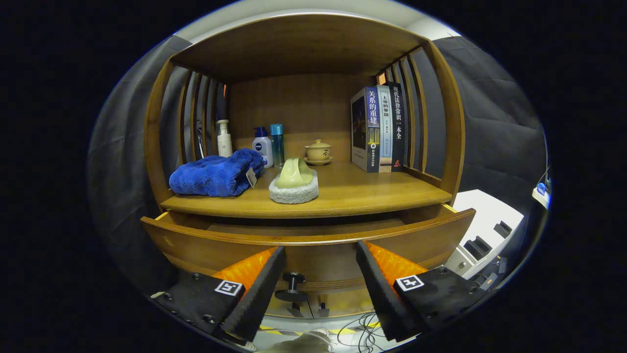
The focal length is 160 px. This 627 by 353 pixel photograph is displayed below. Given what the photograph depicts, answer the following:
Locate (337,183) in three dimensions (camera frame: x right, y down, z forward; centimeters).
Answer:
(3.9, 0.0, 30.9)

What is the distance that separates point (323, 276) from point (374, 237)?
0.072 meters

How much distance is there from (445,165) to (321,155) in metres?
0.328

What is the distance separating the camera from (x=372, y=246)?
4.88 inches

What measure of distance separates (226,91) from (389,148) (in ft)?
1.919

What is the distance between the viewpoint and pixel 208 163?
0.962 ft

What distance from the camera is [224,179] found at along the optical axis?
22.7 centimetres

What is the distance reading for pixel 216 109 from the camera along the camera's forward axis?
1.256 feet

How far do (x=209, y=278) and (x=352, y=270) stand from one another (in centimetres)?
13.2

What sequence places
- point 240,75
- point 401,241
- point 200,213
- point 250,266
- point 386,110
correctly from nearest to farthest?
point 250,266, point 401,241, point 200,213, point 386,110, point 240,75

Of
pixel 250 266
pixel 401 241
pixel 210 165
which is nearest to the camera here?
pixel 250 266

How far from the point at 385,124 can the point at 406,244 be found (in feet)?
1.037

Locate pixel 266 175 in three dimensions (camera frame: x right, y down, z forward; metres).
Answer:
(-0.129, -0.023, 0.390)

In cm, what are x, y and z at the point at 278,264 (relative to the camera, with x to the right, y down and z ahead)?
(-3.2, 7.7, 11.3)

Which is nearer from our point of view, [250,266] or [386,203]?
[250,266]

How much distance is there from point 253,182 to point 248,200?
0.271 ft

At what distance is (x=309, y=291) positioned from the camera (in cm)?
14.1

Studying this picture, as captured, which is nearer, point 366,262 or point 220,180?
point 366,262

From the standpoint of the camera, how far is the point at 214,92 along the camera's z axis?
0.344 meters

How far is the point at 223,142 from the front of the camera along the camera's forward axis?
418 millimetres

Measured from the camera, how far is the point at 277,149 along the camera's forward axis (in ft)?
1.493

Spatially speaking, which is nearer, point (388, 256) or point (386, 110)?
point (388, 256)

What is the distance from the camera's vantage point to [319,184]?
30.9 centimetres
